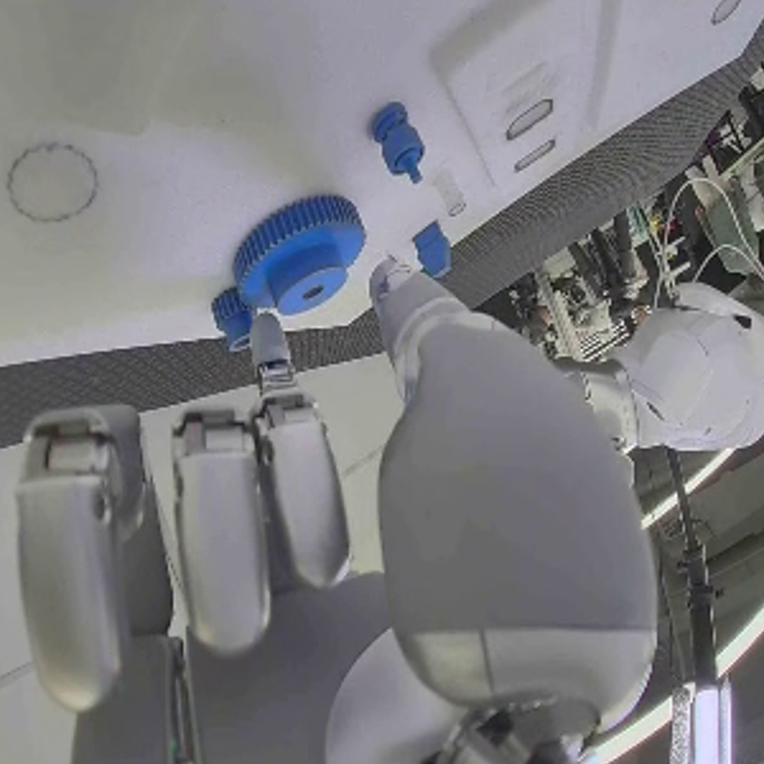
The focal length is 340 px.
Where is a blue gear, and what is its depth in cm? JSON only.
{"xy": [304, 250], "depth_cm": 13.6}
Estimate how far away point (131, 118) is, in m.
0.061
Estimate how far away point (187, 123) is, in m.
0.071
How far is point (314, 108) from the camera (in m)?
0.089
